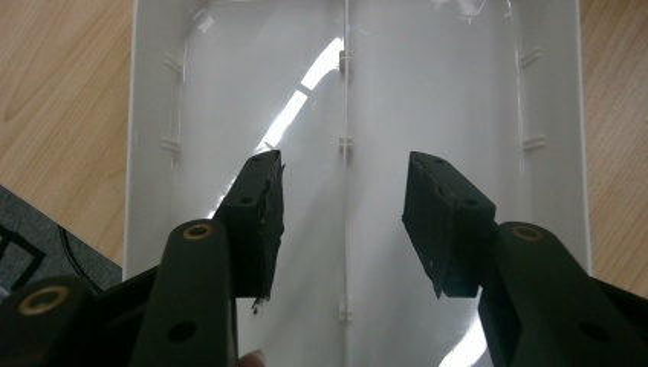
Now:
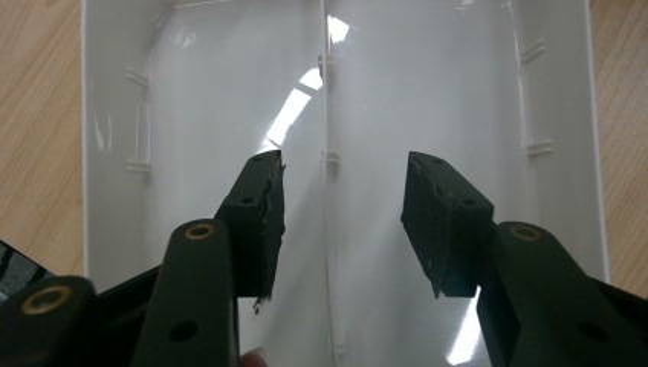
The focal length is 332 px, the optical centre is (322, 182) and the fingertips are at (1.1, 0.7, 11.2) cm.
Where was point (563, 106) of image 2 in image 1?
[555, 106]
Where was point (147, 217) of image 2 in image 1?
[174, 195]
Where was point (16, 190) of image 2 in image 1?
[52, 163]
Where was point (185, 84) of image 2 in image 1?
[215, 73]
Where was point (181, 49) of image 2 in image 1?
[212, 41]
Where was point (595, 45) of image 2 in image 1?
[585, 55]
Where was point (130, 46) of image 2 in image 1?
[169, 35]
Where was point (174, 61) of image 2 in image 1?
[206, 52]
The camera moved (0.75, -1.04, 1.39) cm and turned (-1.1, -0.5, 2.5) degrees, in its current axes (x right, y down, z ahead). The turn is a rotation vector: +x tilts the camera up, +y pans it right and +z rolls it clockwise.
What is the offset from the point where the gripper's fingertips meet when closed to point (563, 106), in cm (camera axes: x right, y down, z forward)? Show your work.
In image 1: (555, 106)
Lens distortion: small
Without the rotation = (555, 106) rotated by (1.1, 0.5, -2.5) degrees = (557, 88)
Parallax in y = 88 - 106 = -18 px
Pixels from centre = 88 - 182 = -94 px
Depth = (focal length * move down - pixels from centre * move ahead) / parallax = (332 * (-1.04) - (-94) * 1.39) / (-18) = (-345.28 - (-130.66)) / (-18) = -214.62 / (-18) = 11.9 cm
Right of the camera = (x - centre x) * depth / focal length = (563 - 322) * 11.9 / 332 = 8.6 cm
Down from the camera = (y - centre y) * depth / focal length = (106 - 182) * 11.9 / 332 = -2.7 cm
From the fingertips = (right, down, depth) - fingertips = (8.6, -2.7, 11.9) - (1.1, 0.7, 11.2) = (7.5, -3.4, 0.7) cm
Between the fingers? no
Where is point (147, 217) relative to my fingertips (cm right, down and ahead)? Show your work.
In image 1: (174, 195)
Lens distortion: small
Without the rotation = (174, 195) rotated by (1.1, 0.5, -2.5) degrees = (178, 195)
Parallax in x = 178 - 147 = 31 px
Pixels from centre = 178 - 322 = -144 px
Depth = (focal length * move right - pixels from centre * move ahead) / parallax = (332 * 0.75 - (-144) * 1.39) / 31 = (249 - (-200.16)) / 31 = 449.16 / 31 = 14.5 cm
Right of the camera = (x - centre x) * depth / focal length = (147 - 322) * 14.5 / 332 = -7.6 cm
Down from the camera = (y - centre y) * depth / focal length = (217 - 182) * 14.5 / 332 = 1.5 cm
From the fingertips = (right, down, depth) - fingertips = (-7.6, 1.5, 14.5) - (1.1, 0.7, 11.2) = (-8.7, 0.8, 3.3) cm
Between the fingers? no
